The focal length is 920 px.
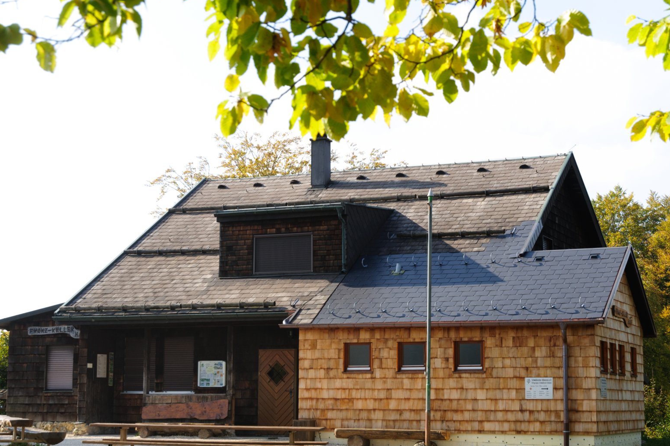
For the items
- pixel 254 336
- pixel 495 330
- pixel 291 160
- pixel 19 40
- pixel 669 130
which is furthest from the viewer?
pixel 291 160

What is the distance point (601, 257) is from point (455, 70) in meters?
14.6

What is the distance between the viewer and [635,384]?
21.7 meters

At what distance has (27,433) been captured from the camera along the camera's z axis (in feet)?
55.2

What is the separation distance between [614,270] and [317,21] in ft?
48.3

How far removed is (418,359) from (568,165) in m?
8.78

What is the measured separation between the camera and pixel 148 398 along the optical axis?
872 inches

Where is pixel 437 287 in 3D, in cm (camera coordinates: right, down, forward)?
(225, 142, 2004)

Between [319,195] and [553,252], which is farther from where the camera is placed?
[319,195]

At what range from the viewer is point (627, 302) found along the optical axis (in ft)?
69.7

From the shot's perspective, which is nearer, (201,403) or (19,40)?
(19,40)

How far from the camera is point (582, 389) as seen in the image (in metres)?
17.7

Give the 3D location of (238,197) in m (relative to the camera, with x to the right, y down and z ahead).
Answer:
(-2.96, -0.78, 28.12)

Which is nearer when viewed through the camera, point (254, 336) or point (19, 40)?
point (19, 40)

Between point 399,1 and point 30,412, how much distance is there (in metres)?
20.4

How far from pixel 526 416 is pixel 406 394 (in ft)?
8.23

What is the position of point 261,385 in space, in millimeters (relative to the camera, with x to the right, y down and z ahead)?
(-1754, 3882, 21898)

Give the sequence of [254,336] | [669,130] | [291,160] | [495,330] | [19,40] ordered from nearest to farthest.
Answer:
1. [19,40]
2. [669,130]
3. [495,330]
4. [254,336]
5. [291,160]

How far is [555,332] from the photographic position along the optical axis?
18.0 meters

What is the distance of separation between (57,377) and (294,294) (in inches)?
271

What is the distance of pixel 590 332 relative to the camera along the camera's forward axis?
1769cm

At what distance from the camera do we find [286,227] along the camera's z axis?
2339cm

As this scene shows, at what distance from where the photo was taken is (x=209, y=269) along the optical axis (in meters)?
24.2
